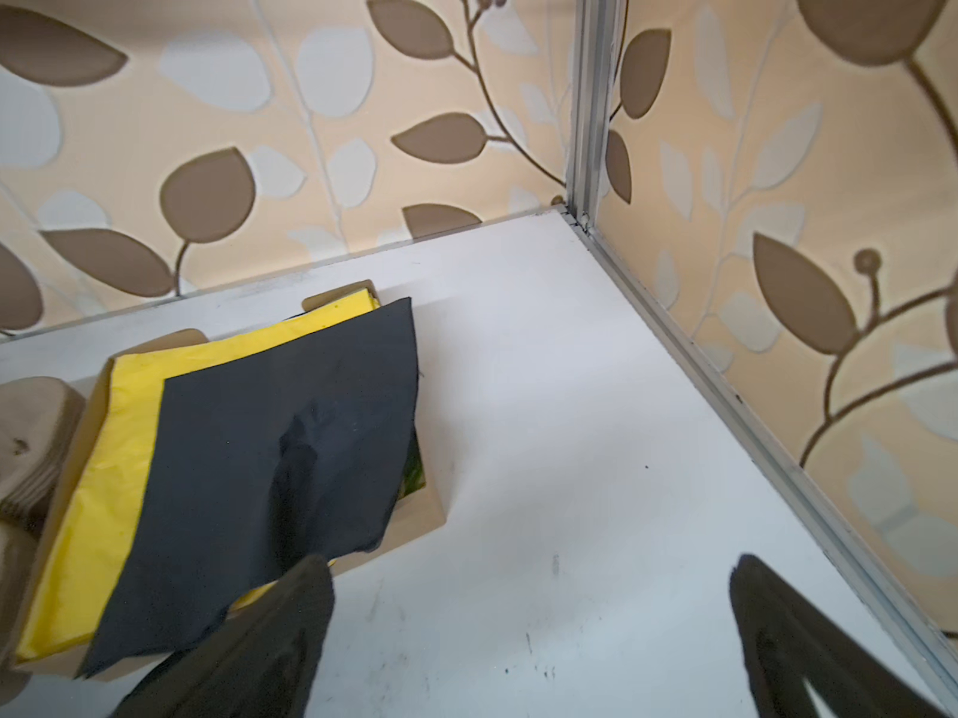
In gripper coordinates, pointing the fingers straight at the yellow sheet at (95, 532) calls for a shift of 256 millimeters left and 110 millimeters down.
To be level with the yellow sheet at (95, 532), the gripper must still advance 108 millimeters.
